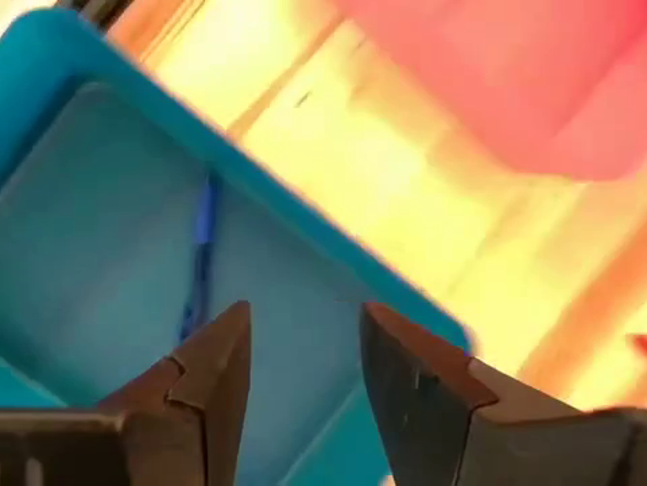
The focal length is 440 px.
Question: What's the remaining forward stroke to the blue pen? Tell me briefly.
Answer: The along-axis distance from the fingertips to the blue pen works out to 14.2 cm.

